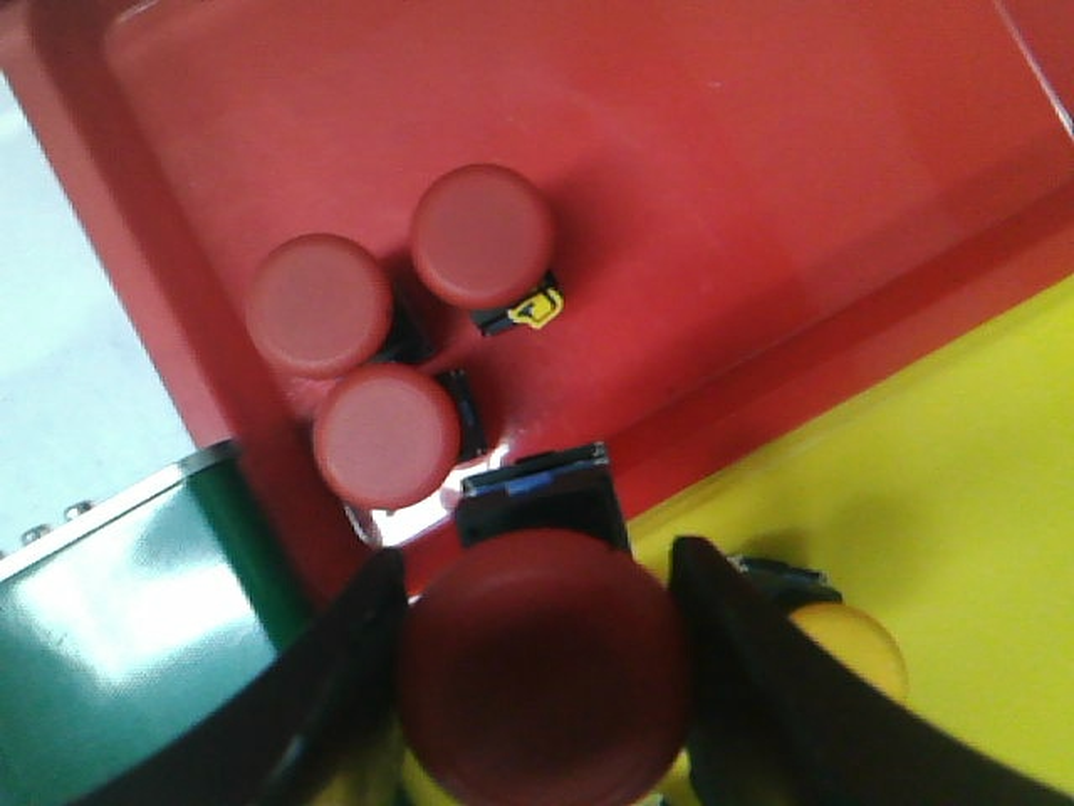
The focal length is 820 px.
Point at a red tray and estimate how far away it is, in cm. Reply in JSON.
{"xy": [755, 187], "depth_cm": 29.1}
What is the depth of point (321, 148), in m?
0.296
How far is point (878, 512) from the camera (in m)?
0.288
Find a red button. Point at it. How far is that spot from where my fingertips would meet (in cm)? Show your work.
Where the fingertips would meet: pixel (553, 610), depth ≈ 11.7 cm
Red button: pixel (547, 662), depth ≈ 9.3 cm
Forward = object depth - fingertip depth = 9.3 - 11.7 = -2.4 cm
Right of the fingertips ≈ -0.1 cm
Down from the fingertips ≈ -0.1 cm
Total distance = √(forward² + right² + down²) = √((-2.4)² + (-0.1)² + (-0.1)²) = 2.4 cm
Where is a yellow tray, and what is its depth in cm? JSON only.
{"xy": [957, 538], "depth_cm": 28.7}
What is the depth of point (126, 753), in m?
0.219
